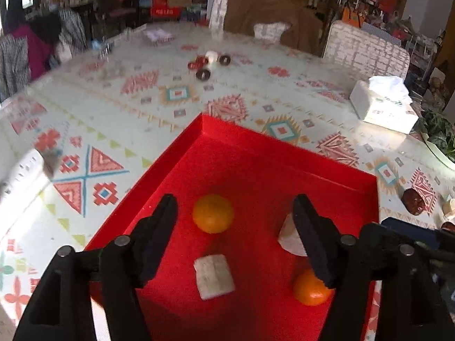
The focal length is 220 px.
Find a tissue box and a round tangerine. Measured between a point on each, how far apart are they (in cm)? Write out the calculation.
Tissue box: pixel (374, 109), depth ≈ 33.9 cm
Round tangerine: pixel (212, 214), depth ≈ 17.2 cm
Difference in the image plane ≈ 30.6 cm
Depth difference = 33.9 - 17.2 = 16.7 cm
Distance = sqrt(difference in the image plane^2 + depth difference^2) = sqrt(30.6^2 + 16.7^2) = 34.9 cm
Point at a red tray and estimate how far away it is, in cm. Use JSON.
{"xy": [260, 172], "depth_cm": 24.9}
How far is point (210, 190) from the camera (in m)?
0.223
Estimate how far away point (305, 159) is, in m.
0.245
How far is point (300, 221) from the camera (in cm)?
9.6
